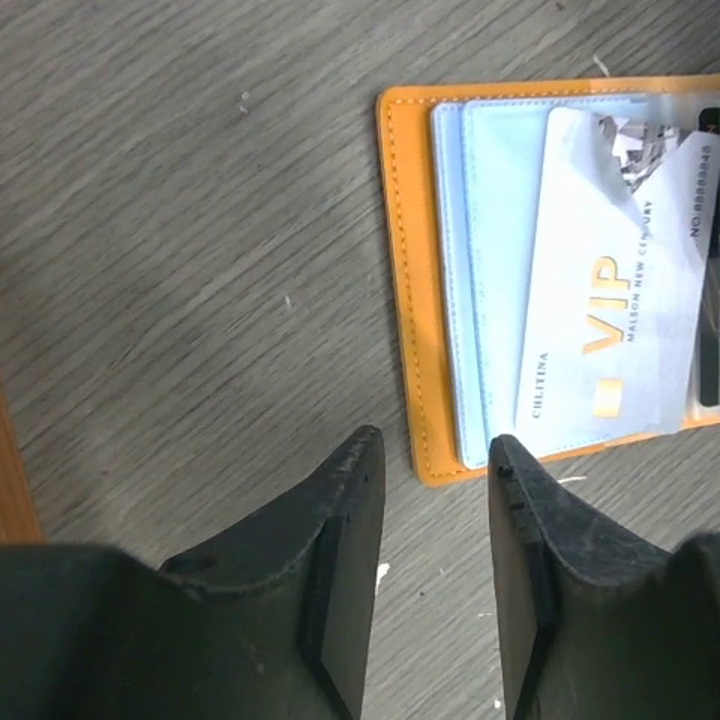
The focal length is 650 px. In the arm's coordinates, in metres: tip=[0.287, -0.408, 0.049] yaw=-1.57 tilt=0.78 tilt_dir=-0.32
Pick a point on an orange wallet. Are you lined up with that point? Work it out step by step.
Orange wallet: pixel (405, 104)
Going straight down, the gripper lands at: (405, 417)
Offset right in the image ≈ -0.001 m
Offset up in the image ≈ 0.079 m
Image right, in the arm's axes = (cos(yaw), sin(yaw)) = (cos(-1.57), sin(-1.57)) = (0.001, -1.000)
Image up, in the arm's axes = (-sin(yaw), cos(yaw)) = (1.000, 0.001)
Move = offset right × image right + offset up × image up = -0.001 × (0.001, -1.000) + 0.079 × (1.000, 0.001) = (0.079, 0.001) m
Goal = tip + move = (0.287, -0.408) + (0.079, 0.001) = (0.366, -0.407) m
Distance to move = √(0.079² + 0.001²) = 0.079 m
Lined up (within 0.02 m)? 0.079 ≥ 0.02, so no
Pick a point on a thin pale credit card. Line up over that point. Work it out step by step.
Thin pale credit card: pixel (627, 173)
Going straight down, the gripper lands at: (405, 417)
Offset right in the image ≈ 0.058 m
Offset up in the image ≈ 0.064 m
Image right, in the arm's axes = (cos(yaw), sin(yaw)) = (cos(-1.57), sin(-1.57)) = (0.001, -1.000)
Image up, in the arm's axes = (-sin(yaw), cos(yaw)) = (1.000, 0.001)
Move = offset right × image right + offset up × image up = 0.058 × (0.001, -1.000) + 0.064 × (1.000, 0.001) = (0.064, -0.058) m
Goal = tip + move = (0.287, -0.408) + (0.064, -0.058) = (0.351, -0.466) m
Distance to move = √(0.064² + (-0.058)²) = 0.086 m
Already lined up (within 0.02 m)? 0.086 ≥ 0.02, so no
